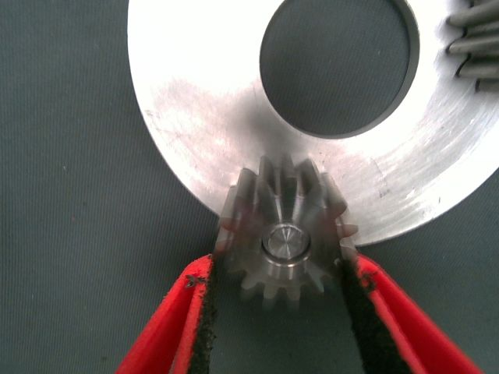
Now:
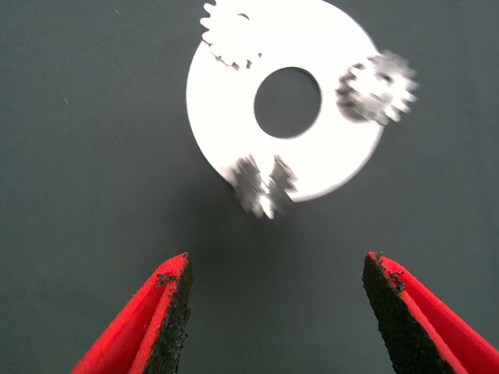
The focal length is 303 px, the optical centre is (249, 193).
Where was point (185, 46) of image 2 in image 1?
out of view
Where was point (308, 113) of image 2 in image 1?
[382, 82]
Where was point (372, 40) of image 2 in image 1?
out of view
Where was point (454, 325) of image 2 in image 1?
on the gripper
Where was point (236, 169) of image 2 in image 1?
[235, 194]
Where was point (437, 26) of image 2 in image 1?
out of view
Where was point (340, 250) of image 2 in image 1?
hidden
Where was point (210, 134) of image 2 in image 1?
[181, 129]
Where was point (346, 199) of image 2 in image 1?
[440, 243]
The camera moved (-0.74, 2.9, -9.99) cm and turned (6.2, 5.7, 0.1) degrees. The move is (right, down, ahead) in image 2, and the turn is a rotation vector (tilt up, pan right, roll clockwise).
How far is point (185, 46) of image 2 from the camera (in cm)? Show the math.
In image 1: out of view, so can't triangulate
Depth by eye ≈ 19.3 cm
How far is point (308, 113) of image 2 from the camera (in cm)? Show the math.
In image 1: (382, 82)
Lens distortion: small
With the camera's turn undone = (382, 82) rotated by (-6.2, -5.7, -0.1) degrees = (344, 121)
Disparity in x = 344 - 308 = 36 px
Pixels from centre = 344 - 249 = 95 px
Depth = (focal length · move right - pixels from centre · move ahead) / disparity = (303 · (-0.74) - 95 · (-9.99)) / 36 = (-224.22 - (-949.05)) / 36 = 724.83 / 36 = 20.1 cm
